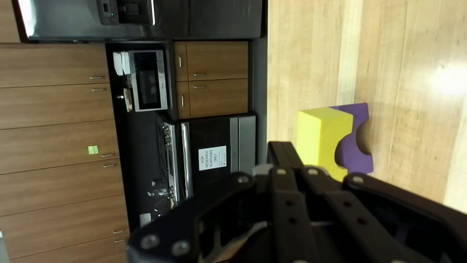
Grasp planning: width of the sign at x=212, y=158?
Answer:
Approx. 0.30 m.
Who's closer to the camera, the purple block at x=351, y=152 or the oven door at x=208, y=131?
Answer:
The purple block.
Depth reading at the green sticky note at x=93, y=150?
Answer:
Approx. 2.56 m.
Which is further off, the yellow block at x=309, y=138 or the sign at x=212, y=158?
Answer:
The sign.
